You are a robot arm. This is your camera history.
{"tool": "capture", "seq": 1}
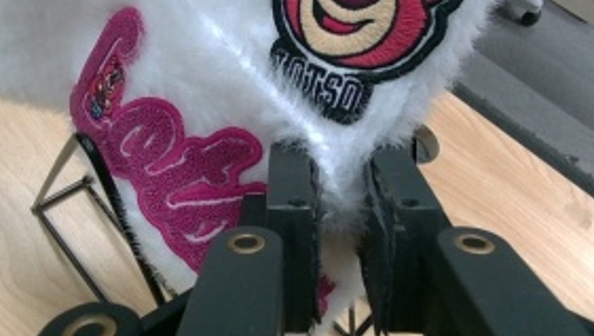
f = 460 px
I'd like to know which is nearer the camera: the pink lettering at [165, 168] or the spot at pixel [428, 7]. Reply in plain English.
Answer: The spot at pixel [428, 7] is the nearer one.
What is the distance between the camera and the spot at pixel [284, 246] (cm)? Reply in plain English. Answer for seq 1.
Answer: Somewhere near 7.7 centimetres.
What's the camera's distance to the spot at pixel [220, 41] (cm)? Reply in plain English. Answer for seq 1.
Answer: That's 9.6 centimetres.
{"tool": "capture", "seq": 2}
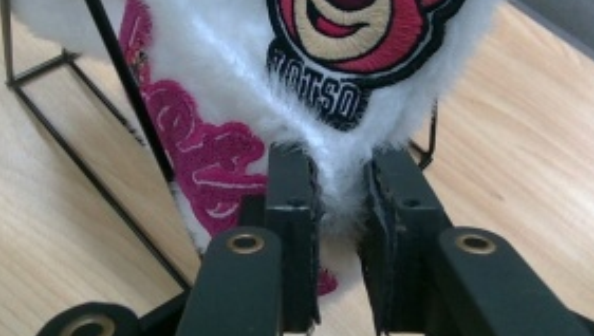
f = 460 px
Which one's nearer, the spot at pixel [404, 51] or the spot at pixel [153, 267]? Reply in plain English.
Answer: The spot at pixel [404, 51] sits closer.
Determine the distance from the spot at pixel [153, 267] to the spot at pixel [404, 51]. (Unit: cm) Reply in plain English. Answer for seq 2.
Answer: That's roughly 17.7 centimetres.
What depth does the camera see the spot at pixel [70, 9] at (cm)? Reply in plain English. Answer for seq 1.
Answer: That's 11.1 centimetres.
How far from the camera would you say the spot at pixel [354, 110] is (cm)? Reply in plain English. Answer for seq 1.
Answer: That's 9.4 centimetres.
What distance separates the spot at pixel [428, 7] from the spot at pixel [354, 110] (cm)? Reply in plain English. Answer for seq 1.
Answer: Estimated: 2.4 centimetres.
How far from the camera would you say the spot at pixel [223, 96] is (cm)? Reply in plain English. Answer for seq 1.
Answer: I'd estimate 9.9 centimetres.
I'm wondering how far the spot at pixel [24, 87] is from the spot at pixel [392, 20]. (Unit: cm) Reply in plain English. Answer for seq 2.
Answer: approx 24.0 centimetres
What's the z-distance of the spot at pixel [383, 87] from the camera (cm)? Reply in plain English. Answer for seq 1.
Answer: It's 9.2 centimetres away.
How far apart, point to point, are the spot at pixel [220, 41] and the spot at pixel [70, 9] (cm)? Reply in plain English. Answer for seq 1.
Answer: ~4.5 centimetres
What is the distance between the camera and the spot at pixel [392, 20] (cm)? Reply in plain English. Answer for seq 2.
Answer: Depth: 8.1 centimetres.
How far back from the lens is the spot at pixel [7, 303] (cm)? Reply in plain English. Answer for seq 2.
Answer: About 20.1 centimetres from the camera.
